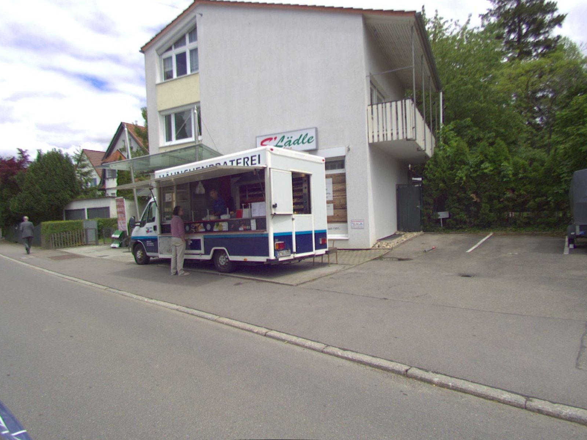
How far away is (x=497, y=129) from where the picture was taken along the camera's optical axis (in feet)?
61.6

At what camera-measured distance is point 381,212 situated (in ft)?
45.5

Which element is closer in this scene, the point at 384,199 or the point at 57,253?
the point at 384,199

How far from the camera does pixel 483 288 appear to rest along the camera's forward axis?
255 inches

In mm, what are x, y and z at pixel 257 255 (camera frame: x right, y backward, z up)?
(-776, -7852, -738)

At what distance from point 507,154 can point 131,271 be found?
44.4 ft

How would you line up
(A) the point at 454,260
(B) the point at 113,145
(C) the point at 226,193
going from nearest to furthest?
(A) the point at 454,260 → (C) the point at 226,193 → (B) the point at 113,145

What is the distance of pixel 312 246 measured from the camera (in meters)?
8.86

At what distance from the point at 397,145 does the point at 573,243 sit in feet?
19.3

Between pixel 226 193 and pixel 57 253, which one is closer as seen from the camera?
pixel 226 193

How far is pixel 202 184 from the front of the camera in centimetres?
1049

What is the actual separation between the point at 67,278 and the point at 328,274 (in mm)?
7095

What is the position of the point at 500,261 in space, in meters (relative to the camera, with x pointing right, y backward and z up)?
(5.05, -9.13, -1.00)

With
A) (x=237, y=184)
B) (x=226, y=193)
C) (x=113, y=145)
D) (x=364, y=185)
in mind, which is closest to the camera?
(x=237, y=184)

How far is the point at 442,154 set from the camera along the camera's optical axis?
15.8 m

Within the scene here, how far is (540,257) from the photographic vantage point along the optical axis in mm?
9302

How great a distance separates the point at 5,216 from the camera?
2488cm

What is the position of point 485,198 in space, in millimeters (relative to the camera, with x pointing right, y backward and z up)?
(7320, -14238, 783)

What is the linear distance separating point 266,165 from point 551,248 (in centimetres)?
850

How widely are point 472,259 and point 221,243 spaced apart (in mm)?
6454

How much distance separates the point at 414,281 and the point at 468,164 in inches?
359

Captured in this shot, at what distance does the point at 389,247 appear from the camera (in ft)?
40.3

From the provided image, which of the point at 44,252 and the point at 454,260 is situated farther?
the point at 44,252
